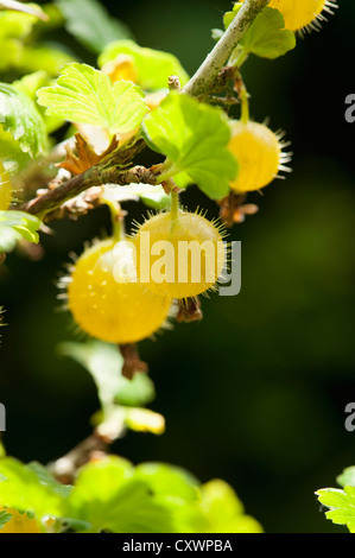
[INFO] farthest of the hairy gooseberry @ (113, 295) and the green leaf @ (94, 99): the hairy gooseberry
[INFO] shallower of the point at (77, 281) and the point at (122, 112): the point at (122, 112)
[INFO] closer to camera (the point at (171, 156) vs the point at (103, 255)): the point at (171, 156)
